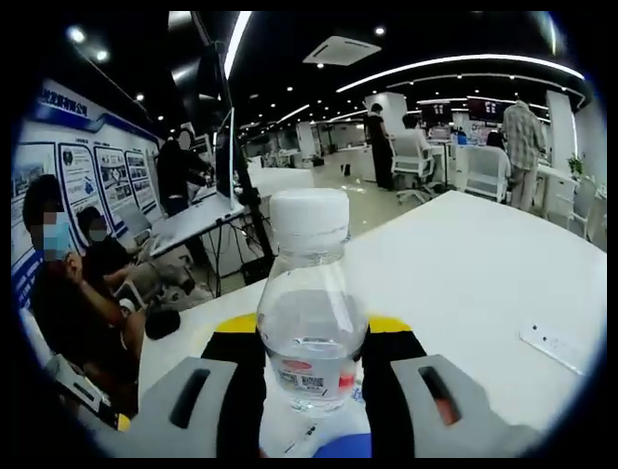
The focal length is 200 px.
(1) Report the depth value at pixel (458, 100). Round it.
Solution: 326 centimetres
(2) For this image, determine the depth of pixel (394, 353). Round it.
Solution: 7 centimetres
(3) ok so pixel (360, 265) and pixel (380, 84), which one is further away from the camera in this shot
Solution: pixel (380, 84)
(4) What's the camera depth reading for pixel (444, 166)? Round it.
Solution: 262 centimetres
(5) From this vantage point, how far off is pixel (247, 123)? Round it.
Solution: 465 centimetres
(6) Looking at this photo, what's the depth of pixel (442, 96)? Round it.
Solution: 358 centimetres
